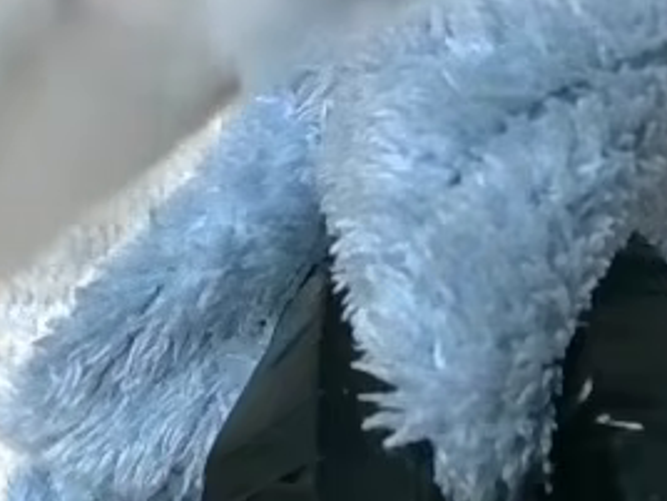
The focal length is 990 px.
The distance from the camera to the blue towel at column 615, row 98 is 6.9 centimeters.
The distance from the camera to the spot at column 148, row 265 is 8.7 centimeters.
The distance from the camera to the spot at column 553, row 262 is 6.4 centimeters.
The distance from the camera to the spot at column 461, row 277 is 6.4 centimeters.
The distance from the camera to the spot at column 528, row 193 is 6.6 centimeters.
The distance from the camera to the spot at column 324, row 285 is 7.4 centimeters.
